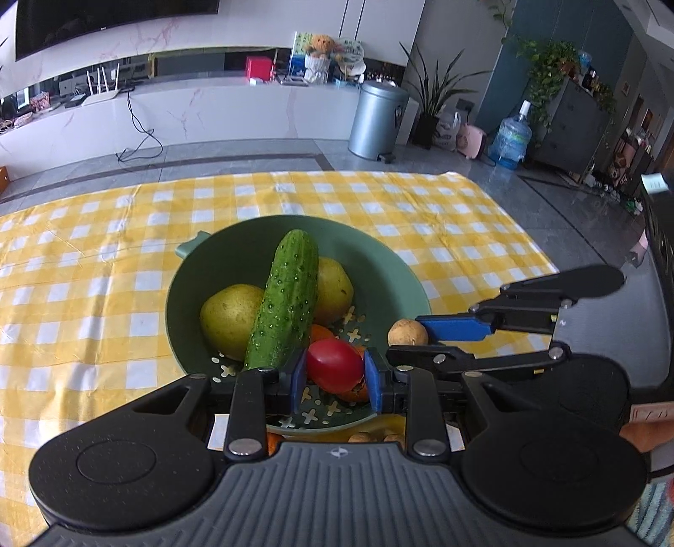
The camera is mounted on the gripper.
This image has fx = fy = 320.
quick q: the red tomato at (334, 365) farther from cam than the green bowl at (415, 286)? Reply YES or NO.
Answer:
NO.
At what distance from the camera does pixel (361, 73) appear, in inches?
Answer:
About 59.2 inches.
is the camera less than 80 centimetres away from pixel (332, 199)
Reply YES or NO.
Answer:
YES.
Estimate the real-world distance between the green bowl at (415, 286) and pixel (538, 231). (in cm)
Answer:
About 163.8 centimetres.
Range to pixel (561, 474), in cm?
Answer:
About 4.2 centimetres.
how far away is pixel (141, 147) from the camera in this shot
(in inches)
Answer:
About 48.9 inches.
